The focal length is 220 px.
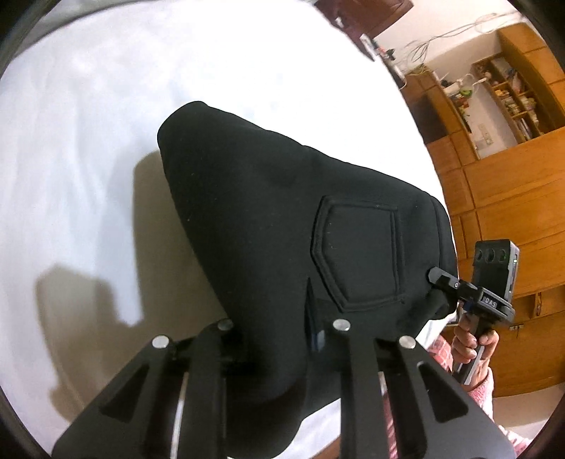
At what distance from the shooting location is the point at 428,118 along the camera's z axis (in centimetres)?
167.9

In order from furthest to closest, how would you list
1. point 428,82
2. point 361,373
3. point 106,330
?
point 428,82
point 106,330
point 361,373

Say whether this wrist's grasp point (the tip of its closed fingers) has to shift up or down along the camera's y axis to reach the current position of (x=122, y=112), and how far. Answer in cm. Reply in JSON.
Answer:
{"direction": "up", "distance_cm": 17.3}

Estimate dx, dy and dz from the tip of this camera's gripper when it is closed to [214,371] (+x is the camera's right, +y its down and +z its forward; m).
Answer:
(-0.022, 0.011, -0.070)

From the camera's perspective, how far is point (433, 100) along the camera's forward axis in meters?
1.59

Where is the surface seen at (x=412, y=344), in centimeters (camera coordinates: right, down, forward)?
(5.8, 4.7, 7.5)

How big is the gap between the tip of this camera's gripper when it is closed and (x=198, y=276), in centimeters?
9.3

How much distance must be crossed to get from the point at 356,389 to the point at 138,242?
0.19 metres

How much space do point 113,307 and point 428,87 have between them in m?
2.92

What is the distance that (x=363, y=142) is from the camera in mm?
454

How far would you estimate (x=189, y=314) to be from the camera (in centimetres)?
17.1

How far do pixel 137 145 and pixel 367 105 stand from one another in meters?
0.66

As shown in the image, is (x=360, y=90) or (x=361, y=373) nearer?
(x=361, y=373)

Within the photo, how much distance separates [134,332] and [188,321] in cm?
5.2

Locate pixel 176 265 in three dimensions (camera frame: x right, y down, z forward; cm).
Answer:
(-9.3, 2.5, 17.5)

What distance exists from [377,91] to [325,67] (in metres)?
0.37

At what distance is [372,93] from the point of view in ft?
2.11

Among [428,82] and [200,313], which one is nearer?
[200,313]

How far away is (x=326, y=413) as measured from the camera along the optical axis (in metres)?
0.22

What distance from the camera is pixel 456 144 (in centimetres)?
147.8

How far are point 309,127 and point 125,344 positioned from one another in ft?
1.29

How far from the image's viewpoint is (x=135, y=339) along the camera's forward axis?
0.444 ft

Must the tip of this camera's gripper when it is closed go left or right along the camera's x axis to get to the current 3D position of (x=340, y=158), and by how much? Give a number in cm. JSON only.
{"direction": "right", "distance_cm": 11.0}

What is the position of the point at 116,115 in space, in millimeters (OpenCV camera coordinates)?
(-181, -133, 158)

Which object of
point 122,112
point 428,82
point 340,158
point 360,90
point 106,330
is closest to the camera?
point 106,330

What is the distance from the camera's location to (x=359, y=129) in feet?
1.52

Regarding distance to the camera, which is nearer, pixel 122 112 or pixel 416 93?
pixel 122 112
